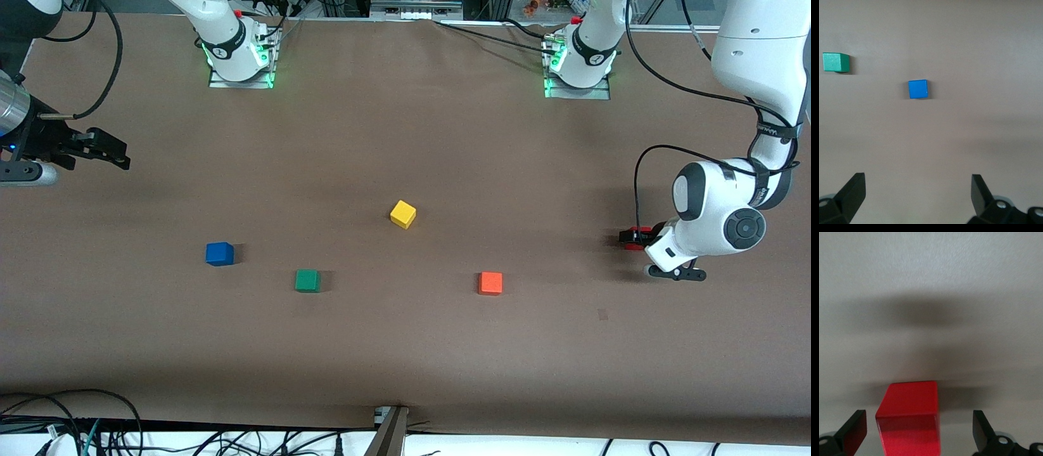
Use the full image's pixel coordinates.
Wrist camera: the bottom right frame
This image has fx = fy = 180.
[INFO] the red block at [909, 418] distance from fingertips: 3.4 centimetres
